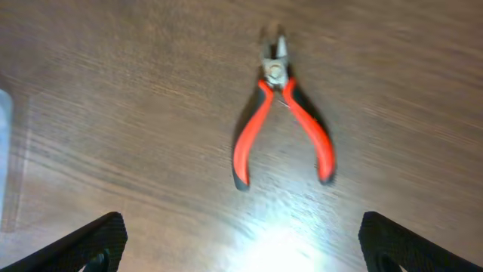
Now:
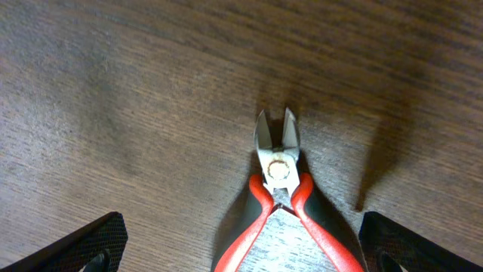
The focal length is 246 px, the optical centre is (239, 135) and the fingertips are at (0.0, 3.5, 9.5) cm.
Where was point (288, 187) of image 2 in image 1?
[282, 83]
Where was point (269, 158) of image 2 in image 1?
[269, 63]
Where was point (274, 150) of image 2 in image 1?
[273, 58]
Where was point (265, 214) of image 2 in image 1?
[268, 100]
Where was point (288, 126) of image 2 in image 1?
[281, 44]
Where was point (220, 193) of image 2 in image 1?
[239, 96]
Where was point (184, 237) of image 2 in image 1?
[213, 133]
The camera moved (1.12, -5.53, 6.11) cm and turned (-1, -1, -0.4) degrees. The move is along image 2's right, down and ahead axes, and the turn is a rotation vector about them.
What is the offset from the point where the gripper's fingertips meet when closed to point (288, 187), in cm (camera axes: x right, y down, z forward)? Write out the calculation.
Same point in image 1: (282, 83)
Lens distortion: small
With the camera's turn undone = (282, 83) rotated by (1, 1, 0.4) degrees = (287, 79)
Shift in y = 79 - 187 = -108 px
Pixels from centre = 79 - 135 = -56 px
Depth = (focal length × move down - pixels from centre × move ahead) / shift = (246 × (-5.53) - (-56) × 6.11) / (-108) = (-1360.38 - (-342.16)) / (-108) = -1018.22 / (-108) = 9.4 cm
Right of the camera = (x - centre x) × depth / focal length = (288 - 239) × 9.4 / 246 = 1.9 cm
Down from the camera = (y - centre y) × depth / focal length = (187 - 135) × 9.4 / 246 = 2.0 cm
From the fingertips = (right, down, depth) - fingertips = (1.9, 2.0, 9.4) - (0.0, 3.5, 9.5) = (1.9, -1.5, -0.1) cm
Between the fingers? maybe
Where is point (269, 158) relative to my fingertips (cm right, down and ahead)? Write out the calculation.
Same point in image 1: (269, 63)
Lens distortion: small
With the camera's turn undone = (269, 63) rotated by (1, 1, 0.4) degrees = (274, 58)
Shift in y = 58 - 158 = -100 px
Pixels from centre = 58 - 135 = -77 px
Depth = (focal length × move down - pixels from centre × move ahead) / shift = (246 × (-5.53) - (-77) × 6.11) / (-100) = (-1360.38 - (-470.47)) / (-100) = -889.91 / (-100) = 8.9 cm
Right of the camera = (x - centre x) × depth / focal length = (269 - 239) × 8.9 / 246 = 1.1 cm
Down from the camera = (y - centre y) × depth / focal length = (158 - 135) × 8.9 / 246 = 0.8 cm
From the fingertips = (right, down, depth) - fingertips = (1.1, 0.8, 8.9) - (0.0, 3.5, 9.5) = (1.1, -2.7, -0.6) cm
Between the fingers? no
